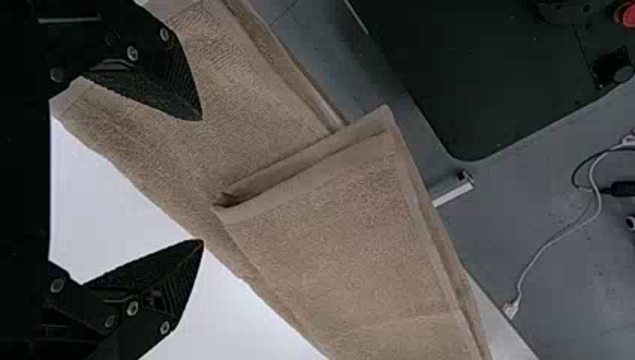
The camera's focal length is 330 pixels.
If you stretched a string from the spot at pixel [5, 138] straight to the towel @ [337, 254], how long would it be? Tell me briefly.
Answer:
It's about 238 mm.
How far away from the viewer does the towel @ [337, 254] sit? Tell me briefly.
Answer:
289 mm, roughly.
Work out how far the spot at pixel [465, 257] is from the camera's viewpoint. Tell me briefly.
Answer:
Maybe 1388 mm.
